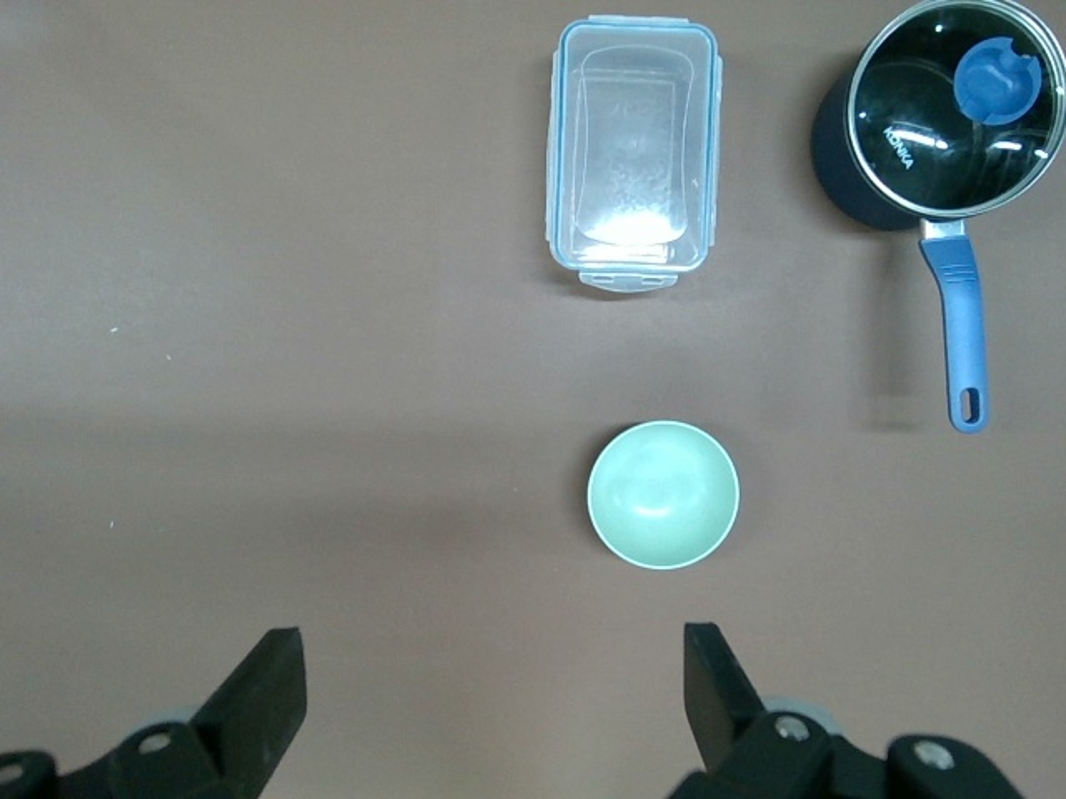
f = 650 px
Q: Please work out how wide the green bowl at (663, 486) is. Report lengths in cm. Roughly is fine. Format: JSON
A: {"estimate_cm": 14}
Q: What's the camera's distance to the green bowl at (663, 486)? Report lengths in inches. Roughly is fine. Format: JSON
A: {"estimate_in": 24}
